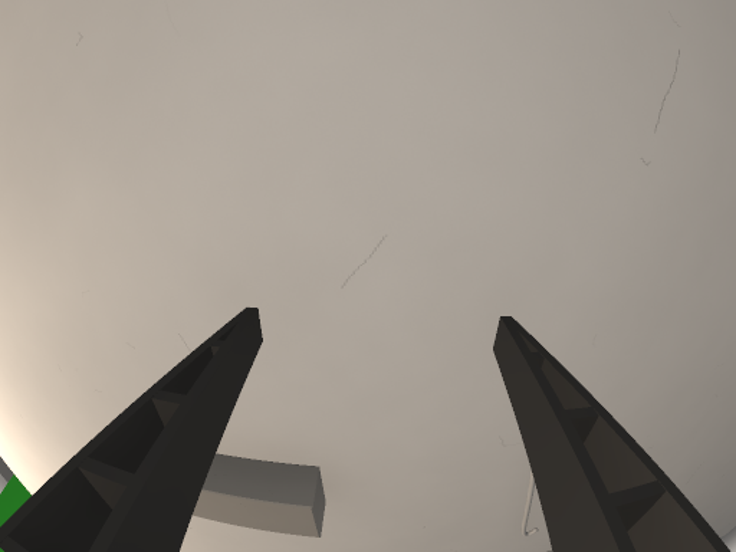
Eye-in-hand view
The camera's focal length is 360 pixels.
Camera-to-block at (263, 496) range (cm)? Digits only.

15.6

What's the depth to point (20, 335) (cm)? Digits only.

15.6

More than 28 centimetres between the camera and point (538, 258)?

no

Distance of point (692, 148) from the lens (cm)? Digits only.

9.7

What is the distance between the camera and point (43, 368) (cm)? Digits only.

16.6

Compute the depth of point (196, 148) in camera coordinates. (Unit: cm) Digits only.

10.9

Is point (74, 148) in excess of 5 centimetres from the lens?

yes

